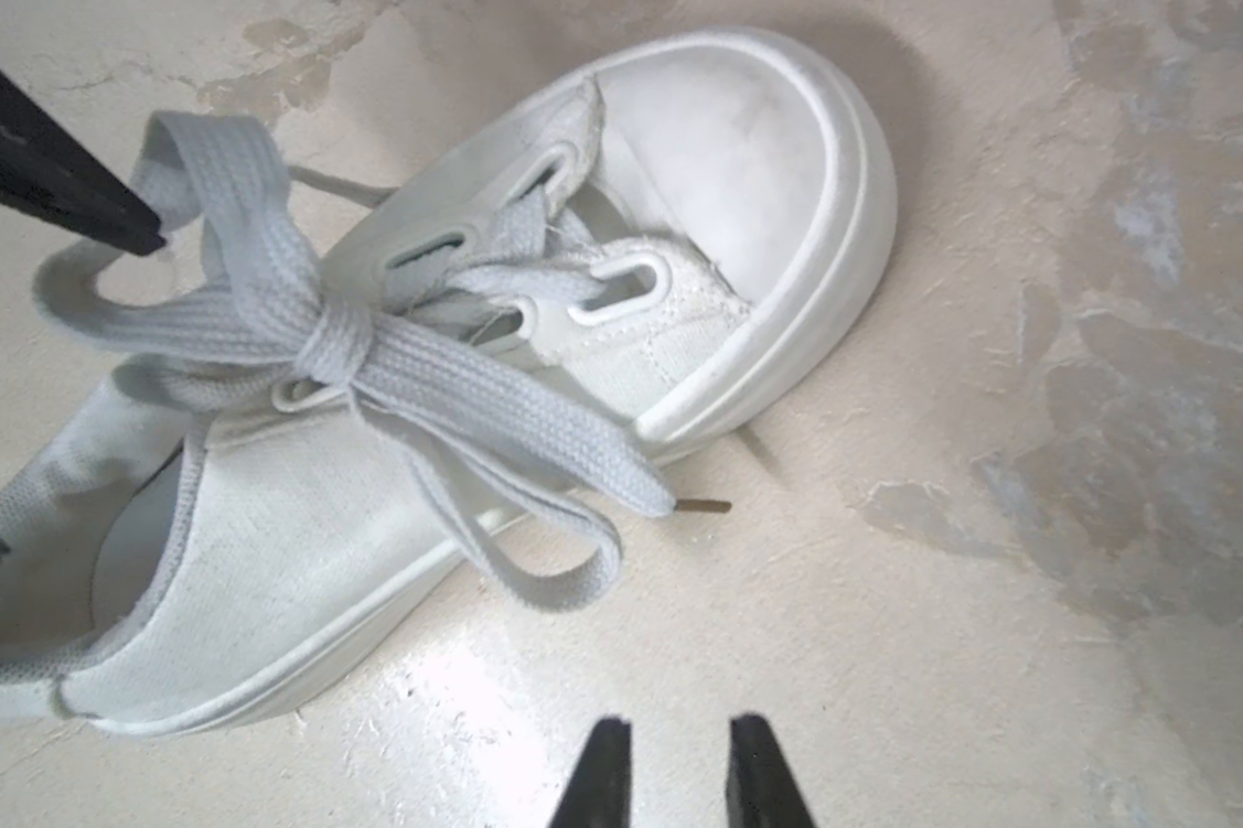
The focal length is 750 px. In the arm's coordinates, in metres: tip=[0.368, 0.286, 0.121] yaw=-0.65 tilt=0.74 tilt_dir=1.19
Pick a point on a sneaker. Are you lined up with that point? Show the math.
Sneaker: pixel (614, 275)
Spot straight below the gripper: (769, 653)
Offset right in the image ≈ -0.025 m
Offset up in the image ≈ 0.080 m
Image right, in the arm's axes = (cos(yaw), sin(yaw)) = (cos(-0.65), sin(-0.65)) = (0.796, -0.605)
Image up, in the arm's axes = (-sin(yaw), cos(yaw)) = (0.605, 0.796)
Move = offset right × image right + offset up × image up = -0.025 × (0.796, -0.605) + 0.080 × (0.605, 0.796) = (0.028, 0.079) m
New position = tip + move = (0.368, 0.286) + (0.028, 0.079) = (0.396, 0.365) m
Distance to move = √(0.028² + 0.079²) = 0.084 m
Lined up (within 0.02 m)? 0.084 ≥ 0.02, so no
